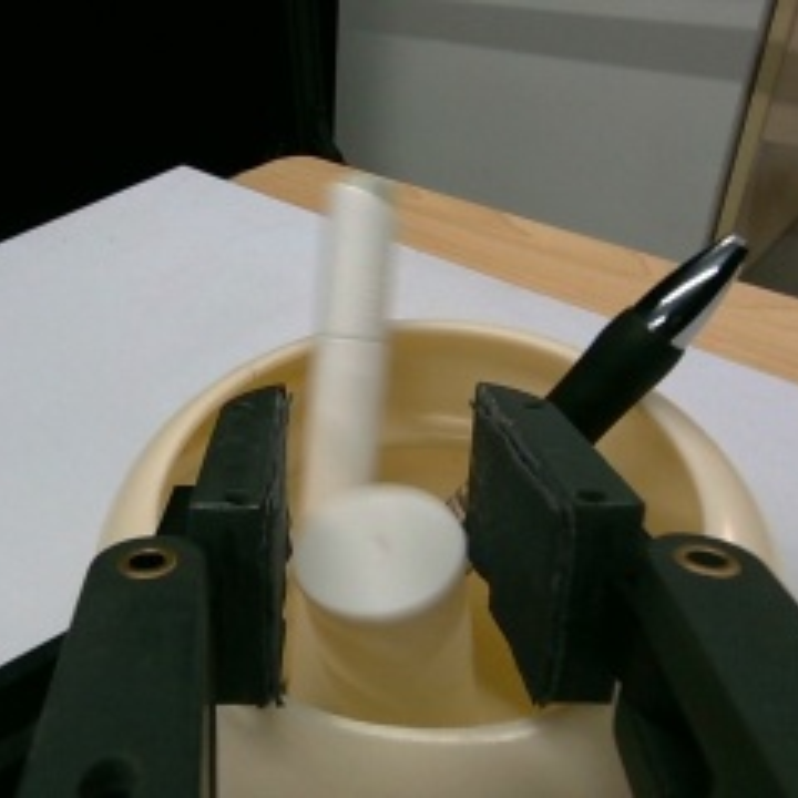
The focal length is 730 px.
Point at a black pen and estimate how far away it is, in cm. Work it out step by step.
Location: (650, 344)
Endpoints: (631, 307), (680, 356)
Size in the image = √((680 − 631)² + (356 − 307)²) = 69 px
True size ≈ 1.0 cm
Distance from the camera = focal length × true size / size in the image = 730 × 1.0 / 69 = 10.6 cm
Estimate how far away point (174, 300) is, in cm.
35.0
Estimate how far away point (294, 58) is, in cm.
134.5
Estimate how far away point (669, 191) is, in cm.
128.5
